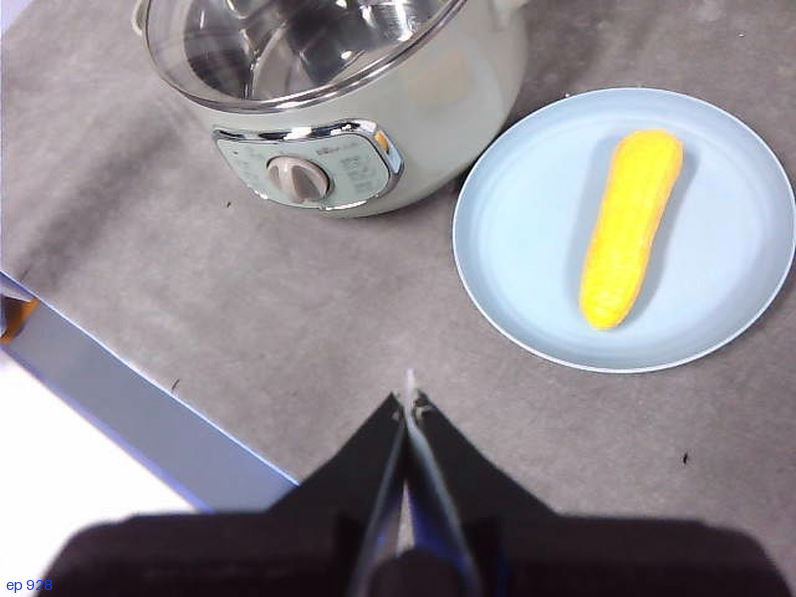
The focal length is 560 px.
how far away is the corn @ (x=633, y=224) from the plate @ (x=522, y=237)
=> 76 millimeters
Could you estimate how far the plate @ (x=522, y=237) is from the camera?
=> 384 millimeters
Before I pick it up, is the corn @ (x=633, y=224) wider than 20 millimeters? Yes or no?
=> yes
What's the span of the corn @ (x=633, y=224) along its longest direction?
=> 130 millimeters
